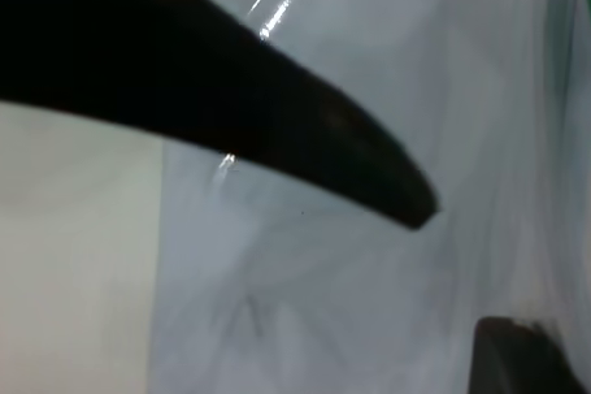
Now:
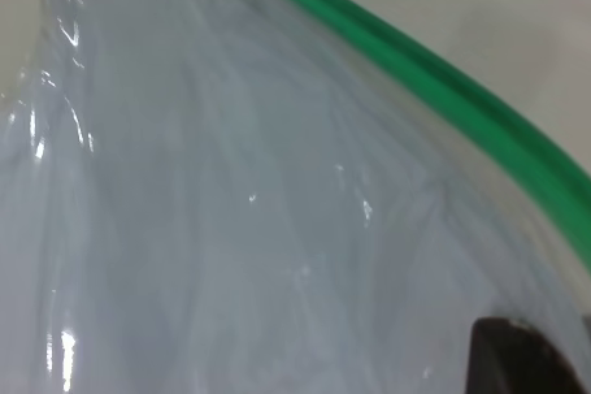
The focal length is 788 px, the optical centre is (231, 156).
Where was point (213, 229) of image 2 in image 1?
[404, 244]
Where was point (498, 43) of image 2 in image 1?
out of view
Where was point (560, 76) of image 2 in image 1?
out of view
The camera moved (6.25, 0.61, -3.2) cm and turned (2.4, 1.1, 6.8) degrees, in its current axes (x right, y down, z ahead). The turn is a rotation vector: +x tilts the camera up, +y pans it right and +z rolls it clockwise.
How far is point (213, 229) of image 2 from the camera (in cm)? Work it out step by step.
Same point in image 1: (404, 244)
Lens distortion: small
Corrected for the turn = (404, 244) rotated by (-2.4, -1.1, -6.8) degrees = (400, 257)
Disparity in x = 400 - 213 = 187 px
Pixels from centre = 400 - 231 = 169 px
Depth = (focal length * move right - pixels from centre * move ahead) / disparity = (788 * 6.25 - 169 * (-3.2)) / 187 = (4925 - (-540.8)) / 187 = 5465.8 / 187 = 29.2 cm
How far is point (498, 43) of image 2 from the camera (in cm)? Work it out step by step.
Same point in image 1: out of view, so can't triangulate
Estimated depth: about 28.1 cm
